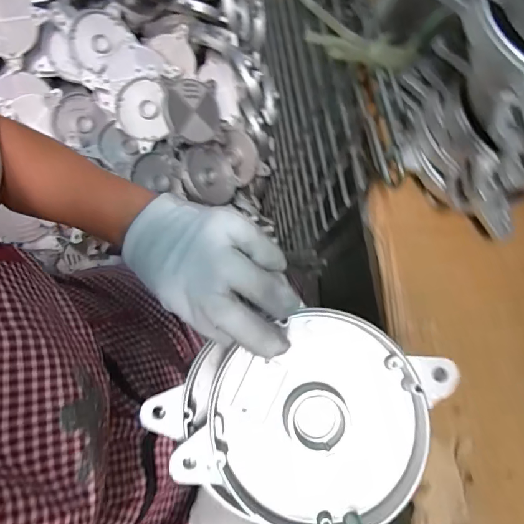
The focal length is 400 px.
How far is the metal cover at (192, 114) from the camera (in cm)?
87.7
